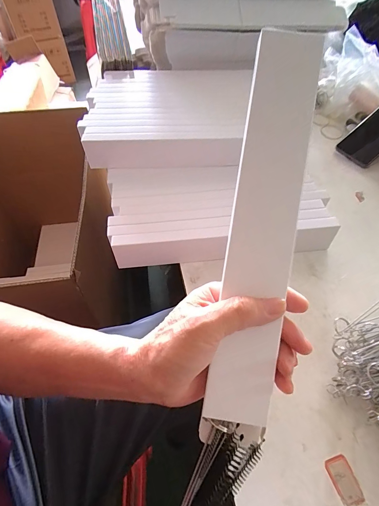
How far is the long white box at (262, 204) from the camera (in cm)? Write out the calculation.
Edge pixels: (293, 31), (233, 421)
Real size ≈ 32.2 cm
Size in pixels = √((293 − 233)² + (421 − 31)²) = 395 px
Focal length ≈ 290 px
Distance = focal length × real size / size in pixels = 290 × 32.2 / 395 = 23.6 cm
